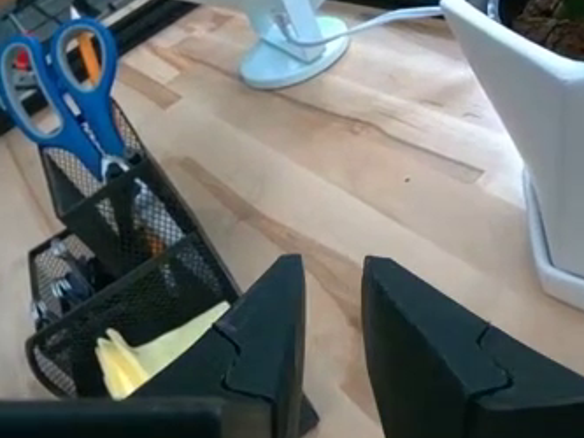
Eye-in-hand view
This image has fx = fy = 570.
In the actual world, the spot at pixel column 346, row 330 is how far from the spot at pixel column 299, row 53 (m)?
I get 0.275 m.
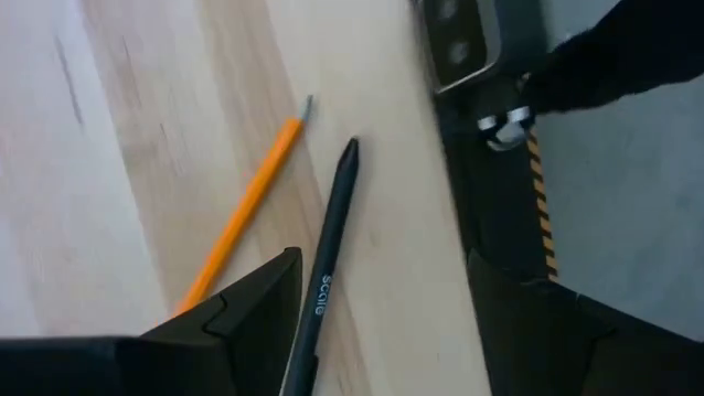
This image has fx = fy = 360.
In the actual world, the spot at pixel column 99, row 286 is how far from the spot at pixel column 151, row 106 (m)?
I get 0.077 m.
